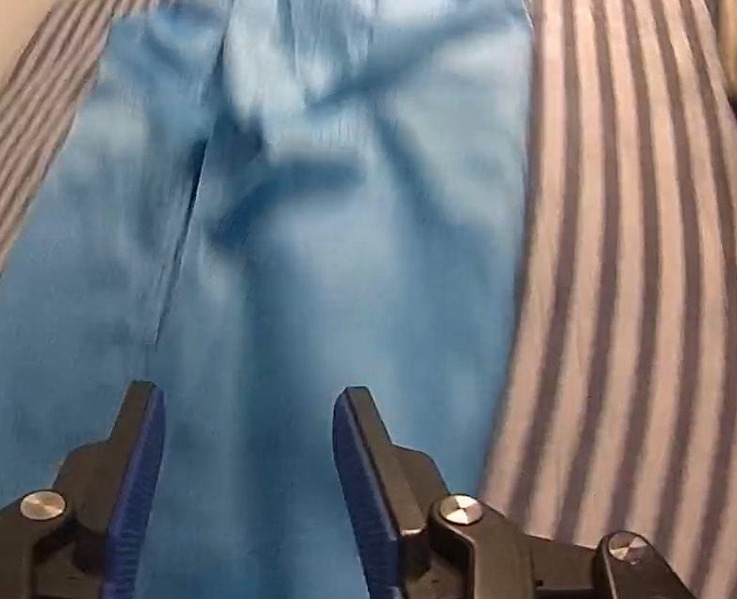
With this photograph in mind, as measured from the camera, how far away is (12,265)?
0.365 metres

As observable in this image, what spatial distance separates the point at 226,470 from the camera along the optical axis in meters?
0.281

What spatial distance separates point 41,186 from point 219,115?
0.157 meters

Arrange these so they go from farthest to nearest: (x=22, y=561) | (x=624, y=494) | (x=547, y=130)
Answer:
(x=547, y=130) > (x=624, y=494) > (x=22, y=561)

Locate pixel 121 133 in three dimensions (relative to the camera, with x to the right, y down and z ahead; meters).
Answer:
(-0.183, -0.124, 0.397)

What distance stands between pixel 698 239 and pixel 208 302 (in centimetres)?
28.2

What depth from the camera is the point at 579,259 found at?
0.308 m

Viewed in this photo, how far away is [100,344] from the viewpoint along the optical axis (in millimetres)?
328

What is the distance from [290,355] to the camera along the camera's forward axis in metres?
0.290

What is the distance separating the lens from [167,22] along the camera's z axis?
446mm

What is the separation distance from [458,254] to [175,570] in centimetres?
22.3

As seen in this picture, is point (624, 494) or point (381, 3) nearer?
point (624, 494)

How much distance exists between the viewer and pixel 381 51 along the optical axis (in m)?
0.388

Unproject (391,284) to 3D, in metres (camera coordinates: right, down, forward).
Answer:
(0.012, -0.008, 0.307)

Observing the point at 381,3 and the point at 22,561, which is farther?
the point at 381,3

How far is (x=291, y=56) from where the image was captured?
40.1cm

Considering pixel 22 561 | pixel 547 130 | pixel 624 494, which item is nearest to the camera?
pixel 22 561

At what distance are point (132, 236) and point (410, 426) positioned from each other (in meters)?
0.212

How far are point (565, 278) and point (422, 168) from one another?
10.6cm

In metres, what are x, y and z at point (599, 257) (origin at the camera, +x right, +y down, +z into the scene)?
(0.129, -0.020, 0.306)

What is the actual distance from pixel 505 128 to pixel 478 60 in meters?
0.063

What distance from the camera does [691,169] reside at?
1.034 feet

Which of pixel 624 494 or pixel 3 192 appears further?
pixel 3 192
